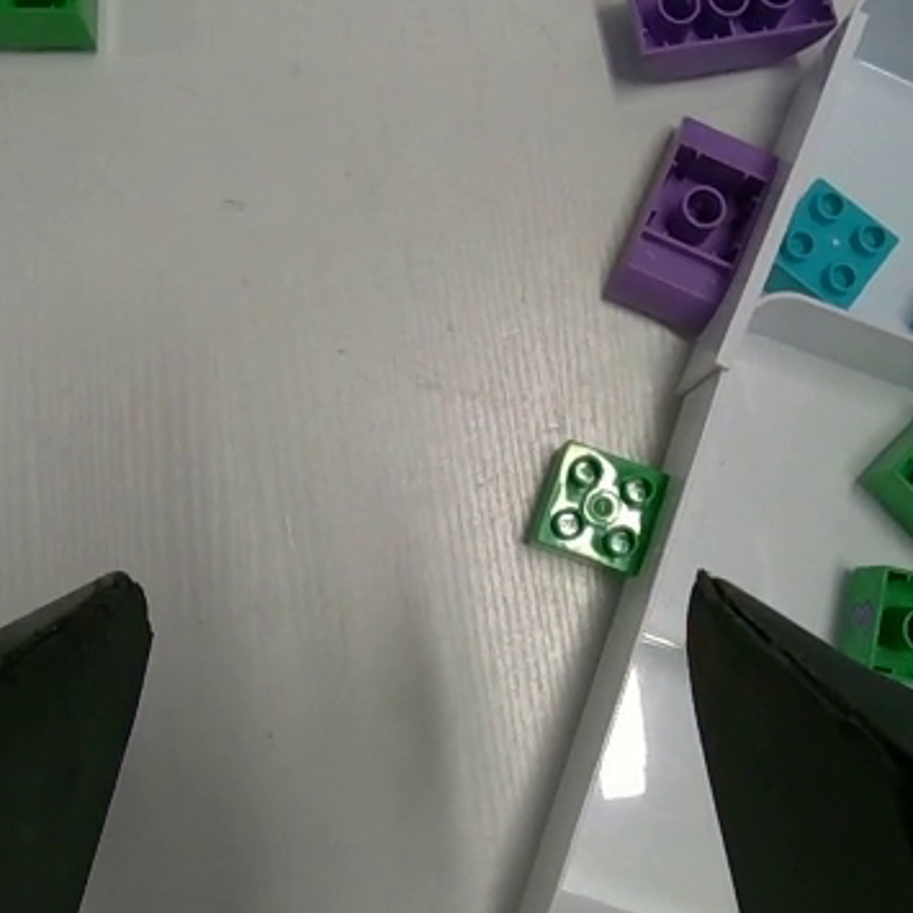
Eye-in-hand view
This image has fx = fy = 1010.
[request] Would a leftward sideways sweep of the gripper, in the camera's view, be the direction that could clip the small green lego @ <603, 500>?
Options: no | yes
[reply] no
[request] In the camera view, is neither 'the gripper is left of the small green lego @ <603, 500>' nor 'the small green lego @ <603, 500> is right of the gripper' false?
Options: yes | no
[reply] yes
